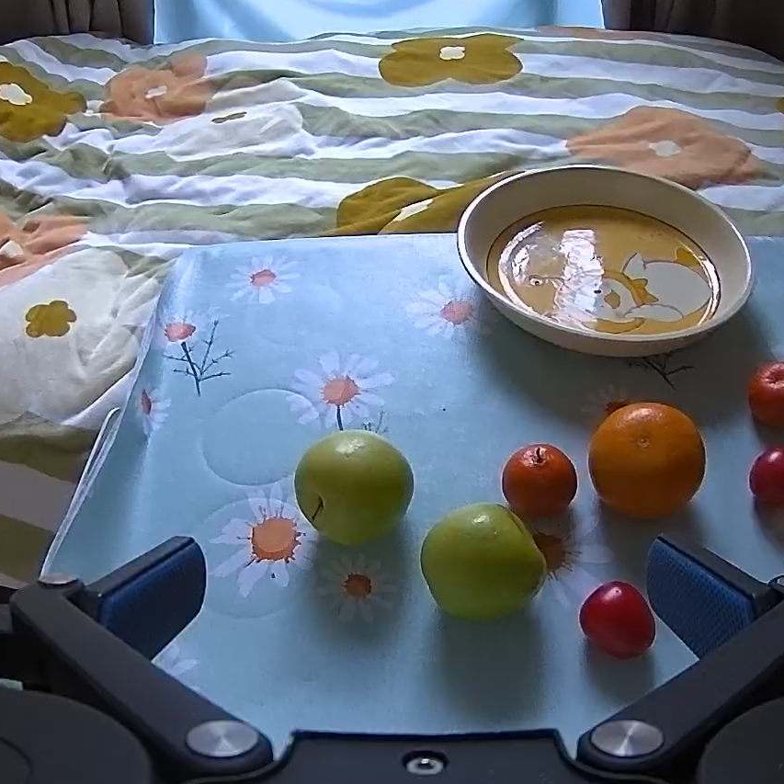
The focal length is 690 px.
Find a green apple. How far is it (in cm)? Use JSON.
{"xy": [483, 562], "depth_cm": 27.8}
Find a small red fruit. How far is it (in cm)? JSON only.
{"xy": [616, 617], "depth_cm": 27.5}
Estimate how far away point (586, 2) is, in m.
1.54
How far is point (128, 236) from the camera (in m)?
0.91
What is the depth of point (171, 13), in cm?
153.0
